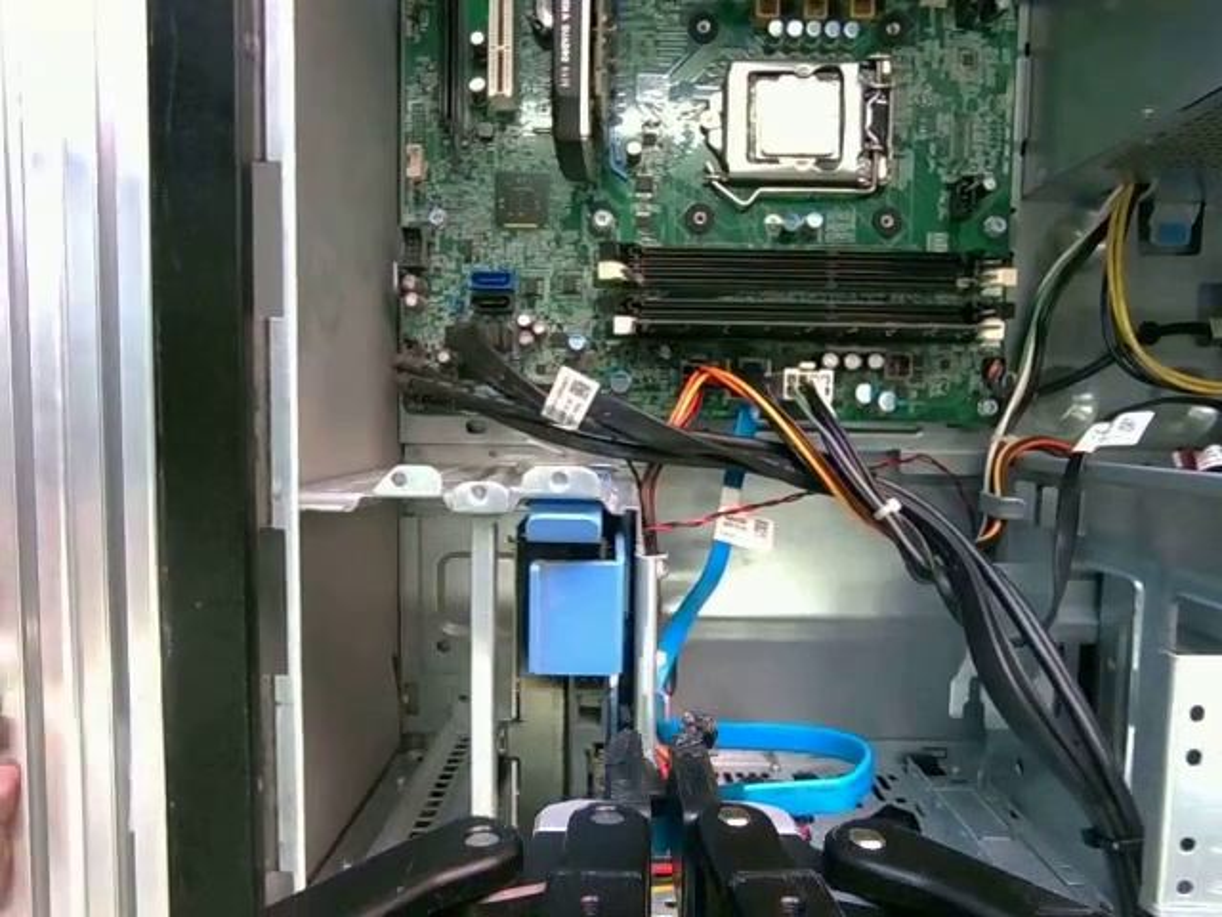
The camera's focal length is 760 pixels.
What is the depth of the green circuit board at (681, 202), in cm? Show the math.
True size ≈ 24.2 cm
Opposite edges: (402, 193), (1009, 214)
Apparent size = √((1009 − 402)² + (214 − 193)²) = 607 px
Distance = focal length × true size ÷ apparent size = 760 × 24.2 ÷ 607 = 30.3 cm
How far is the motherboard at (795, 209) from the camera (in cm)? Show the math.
True size ≈ 24.4 cm
Opposite edges: (401, 204), (1011, 213)
Apparent size = √((1011 − 401)² + (213 − 204)²) = 610 px
Distance = focal length × true size ÷ apparent size = 760 × 24.4 ÷ 610 = 30.4 cm
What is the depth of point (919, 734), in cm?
33.2
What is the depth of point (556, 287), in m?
0.303
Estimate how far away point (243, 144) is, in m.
0.151
